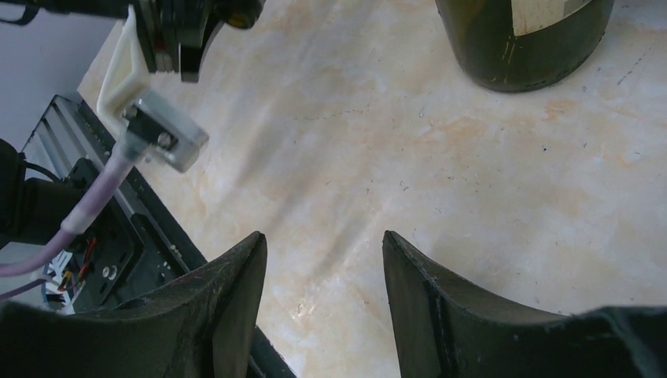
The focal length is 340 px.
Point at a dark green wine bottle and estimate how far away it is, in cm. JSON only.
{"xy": [524, 41], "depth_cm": 14.6}
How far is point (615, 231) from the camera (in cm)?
15.0
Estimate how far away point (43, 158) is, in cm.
48.8
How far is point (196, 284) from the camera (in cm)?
8.7
